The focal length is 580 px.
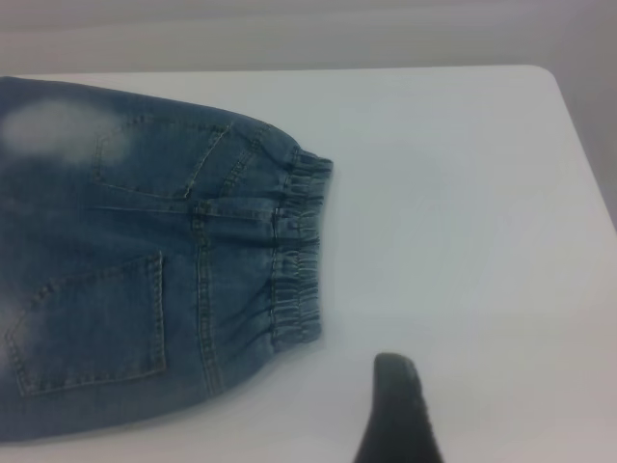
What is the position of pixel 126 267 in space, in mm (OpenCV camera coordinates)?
(-160, 28, 533)

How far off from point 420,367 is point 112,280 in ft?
1.493

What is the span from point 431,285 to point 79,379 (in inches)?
11.75

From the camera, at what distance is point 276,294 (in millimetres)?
497

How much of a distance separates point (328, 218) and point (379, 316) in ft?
0.387

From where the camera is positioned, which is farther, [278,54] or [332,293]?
[278,54]

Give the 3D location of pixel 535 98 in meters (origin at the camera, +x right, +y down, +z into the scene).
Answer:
(0.258, -0.154, 0.659)

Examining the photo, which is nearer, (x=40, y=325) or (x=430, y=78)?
(x=40, y=325)

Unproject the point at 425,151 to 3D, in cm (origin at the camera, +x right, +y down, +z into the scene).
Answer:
(12.7, -8.9, 61.4)

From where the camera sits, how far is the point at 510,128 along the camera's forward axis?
2.068 ft

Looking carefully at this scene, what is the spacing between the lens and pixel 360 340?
1.567ft

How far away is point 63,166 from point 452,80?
0.446 metres

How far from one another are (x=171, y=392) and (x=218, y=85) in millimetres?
392

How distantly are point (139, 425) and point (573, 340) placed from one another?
343 millimetres

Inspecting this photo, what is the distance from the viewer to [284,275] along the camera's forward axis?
511mm

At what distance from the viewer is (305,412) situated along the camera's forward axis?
44.2cm

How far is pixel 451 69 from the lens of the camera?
700 mm

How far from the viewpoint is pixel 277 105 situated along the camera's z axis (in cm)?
67.5

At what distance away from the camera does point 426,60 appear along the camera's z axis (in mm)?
728

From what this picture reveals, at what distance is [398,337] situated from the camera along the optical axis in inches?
18.81
